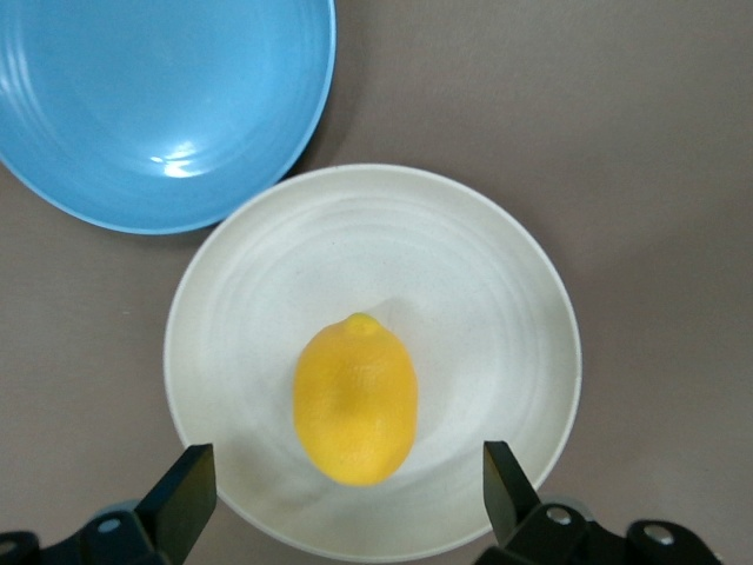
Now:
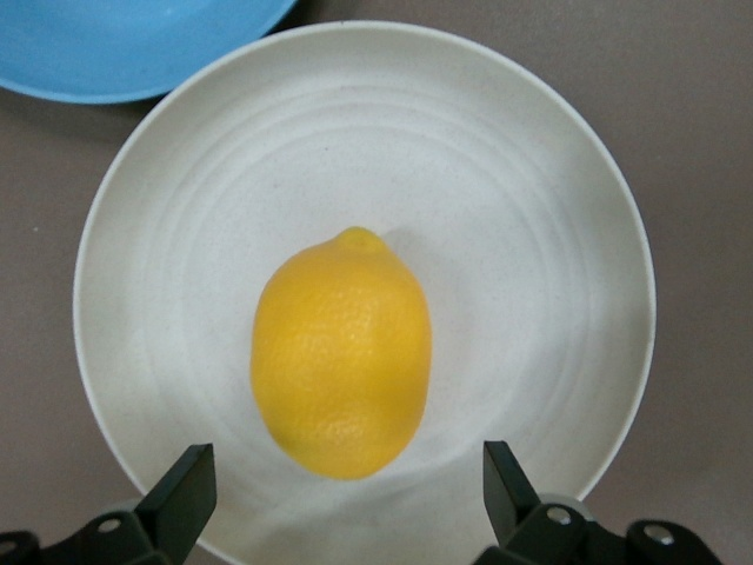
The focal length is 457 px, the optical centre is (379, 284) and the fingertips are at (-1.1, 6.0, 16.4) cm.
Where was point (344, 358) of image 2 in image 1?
[355, 412]
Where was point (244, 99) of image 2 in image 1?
[270, 217]
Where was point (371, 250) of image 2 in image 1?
[369, 332]
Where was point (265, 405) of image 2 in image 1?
[305, 441]
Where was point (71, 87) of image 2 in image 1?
[147, 222]
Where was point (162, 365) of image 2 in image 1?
[227, 406]
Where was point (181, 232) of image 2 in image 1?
[232, 311]
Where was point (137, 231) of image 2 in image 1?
[200, 315]
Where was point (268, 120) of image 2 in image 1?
[289, 227]
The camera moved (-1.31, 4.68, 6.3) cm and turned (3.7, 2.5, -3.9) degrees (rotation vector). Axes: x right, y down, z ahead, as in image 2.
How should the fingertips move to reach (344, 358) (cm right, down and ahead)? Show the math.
In image 1: (355, 412)
Lens distortion: small
Corrected for the turn = (355, 412) rotated by (-3.7, -2.5, 3.9) degrees = (324, 442)
Shift in y = 442 − 358 = 84 px
Pixels from centre = 442 − 284 = 158 px
Depth = (focal length × move down − pixels from centre × move ahead) ÷ shift = (457 × 4.68 − 158 × 6.3) ÷ 84 = (2138.76 − 995.4) ÷ 84 = 1143.36 ÷ 84 = 13.6 cm
Right of the camera = (x − centre x) × depth ÷ focal length = (344 − 379) × 13.6 ÷ 457 = -1.0 cm
Down from the camera = (y − centre y) × depth ÷ focal length = (358 − 284) × 13.6 ÷ 457 = 2.2 cm
Offset = (right, down, depth) − fingertips = (-1.0, 2.2, 13.6) − (-1.1, 6.0, 16.4) = (0.1, -3.8, -2.8) cm
Is that point where the fingertips would close? no
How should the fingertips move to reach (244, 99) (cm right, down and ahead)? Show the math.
In image 1: (270, 217)
Lens distortion: small
Corrected for the turn = (270, 217) rotated by (-3.7, -2.5, 3.9) degrees = (254, 238)
Shift in y = 238 − 99 = 139 px
Pixels from centre = 238 − 284 = -46 px
Depth = (focal length × move down − pixels from centre × move ahead) ÷ shift = (457 × 4.68 − (-46) × 6.3) ÷ 139 = (2138.76 − (-289.8)) ÷ 139 = 2428.56 ÷ 139 = 17.5 cm
Right of the camera = (x − centre x) × depth ÷ focal length = (244 − 379) × 17.5 ÷ 457 = -5.2 cm
Down from the camera = (y − centre y) × depth ÷ focal length = (99 − 284) × 17.5 ÷ 457 = -7.1 cm
Offset = (right, down, depth) − fingertips = (-5.2, -7.1, 17.5) − (-1.1, 6.0, 16.4) = (-4.1, -13.1, 1.1) cm
Is that point where the fingertips would close? no
